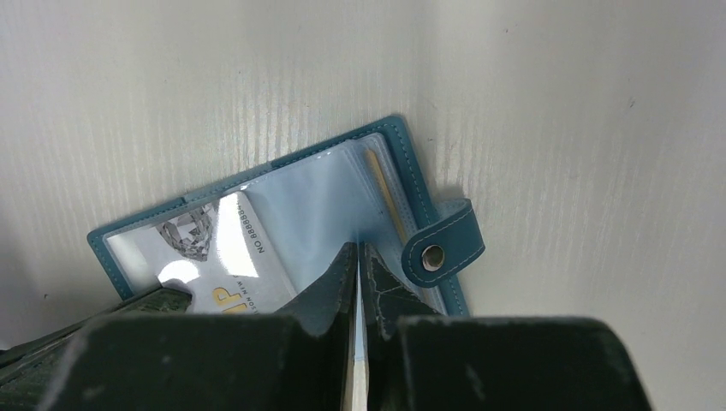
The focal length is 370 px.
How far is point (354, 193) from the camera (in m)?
0.153
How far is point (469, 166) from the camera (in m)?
0.152
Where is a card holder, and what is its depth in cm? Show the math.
Position in the image: (238, 243)
Edge pixels: (142, 212), (474, 216)
Size in pixels = √((474 − 142)² + (216 − 212)²) = 332 px
Physical size ≈ 14.7 cm
Distance from the camera = focal length × physical size / size in pixels = 370 × 14.7 / 332 = 16.4 cm
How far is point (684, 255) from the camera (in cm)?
15.5
